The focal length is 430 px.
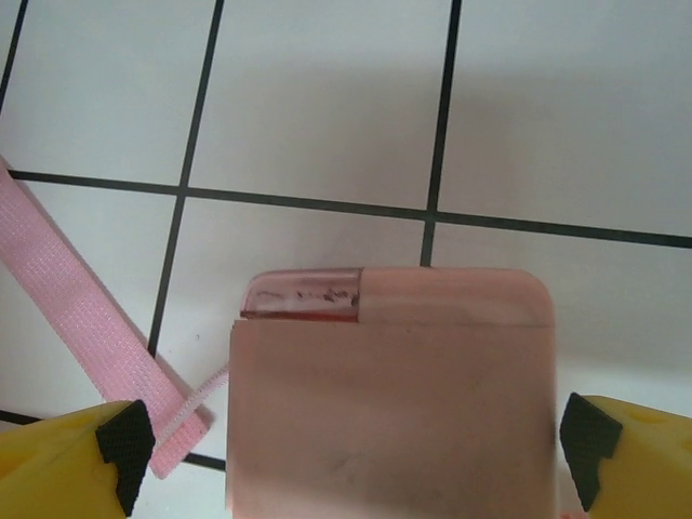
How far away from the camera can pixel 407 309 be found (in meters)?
0.100

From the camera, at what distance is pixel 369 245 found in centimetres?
15.8

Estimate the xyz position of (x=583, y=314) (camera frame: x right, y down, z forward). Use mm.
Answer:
(80, 17, 143)

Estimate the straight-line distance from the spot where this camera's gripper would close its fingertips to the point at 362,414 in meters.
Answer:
0.006

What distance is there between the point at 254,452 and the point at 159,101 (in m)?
0.152

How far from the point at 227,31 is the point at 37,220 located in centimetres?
11.5

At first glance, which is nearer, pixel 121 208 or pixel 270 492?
pixel 270 492

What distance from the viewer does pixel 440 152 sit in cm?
15.9

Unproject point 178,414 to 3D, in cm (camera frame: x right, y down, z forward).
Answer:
(-6.3, 5.6, 15.9)

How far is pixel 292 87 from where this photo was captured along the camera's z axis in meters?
0.173

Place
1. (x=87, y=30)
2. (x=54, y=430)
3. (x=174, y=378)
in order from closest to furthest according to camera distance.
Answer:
(x=54, y=430)
(x=174, y=378)
(x=87, y=30)

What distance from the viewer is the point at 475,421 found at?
9.4 cm

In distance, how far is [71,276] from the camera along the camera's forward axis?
176 millimetres

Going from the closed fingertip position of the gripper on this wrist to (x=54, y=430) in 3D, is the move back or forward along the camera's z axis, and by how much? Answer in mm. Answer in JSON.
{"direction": "back", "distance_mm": 19}

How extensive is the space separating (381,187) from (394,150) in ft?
0.050

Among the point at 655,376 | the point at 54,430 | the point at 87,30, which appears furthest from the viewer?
the point at 87,30

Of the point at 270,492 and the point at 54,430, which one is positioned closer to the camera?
the point at 54,430

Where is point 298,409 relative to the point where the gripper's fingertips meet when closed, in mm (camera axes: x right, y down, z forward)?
(-13, 0, 8)

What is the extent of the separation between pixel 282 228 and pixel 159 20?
114mm

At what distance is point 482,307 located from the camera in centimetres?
9.8

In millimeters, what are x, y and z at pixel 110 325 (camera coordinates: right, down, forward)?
(-94, 25, 170)

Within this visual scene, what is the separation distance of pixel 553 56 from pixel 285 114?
4.07 inches

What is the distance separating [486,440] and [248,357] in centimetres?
5.9

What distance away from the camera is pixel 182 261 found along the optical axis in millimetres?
169

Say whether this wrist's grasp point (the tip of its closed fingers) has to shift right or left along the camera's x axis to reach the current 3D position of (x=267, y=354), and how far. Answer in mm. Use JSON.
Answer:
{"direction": "left", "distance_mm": 21}

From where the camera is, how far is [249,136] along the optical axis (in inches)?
6.79
